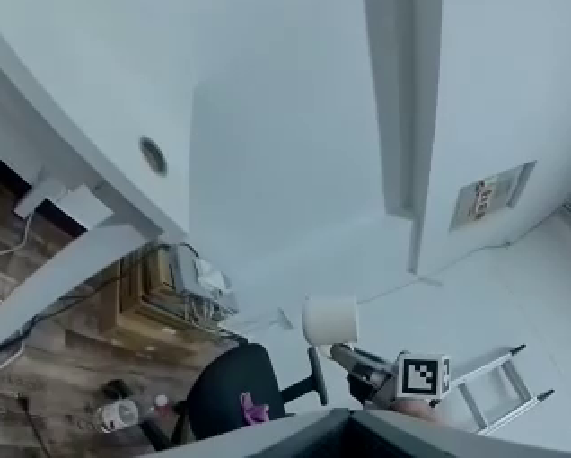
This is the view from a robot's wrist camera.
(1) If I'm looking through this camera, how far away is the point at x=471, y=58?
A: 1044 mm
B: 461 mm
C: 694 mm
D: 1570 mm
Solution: C
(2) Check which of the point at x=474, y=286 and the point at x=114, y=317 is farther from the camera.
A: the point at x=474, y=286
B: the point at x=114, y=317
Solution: A
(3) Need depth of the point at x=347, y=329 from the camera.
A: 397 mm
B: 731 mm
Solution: A
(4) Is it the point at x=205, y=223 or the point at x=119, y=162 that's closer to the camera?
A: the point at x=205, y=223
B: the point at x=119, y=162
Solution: B
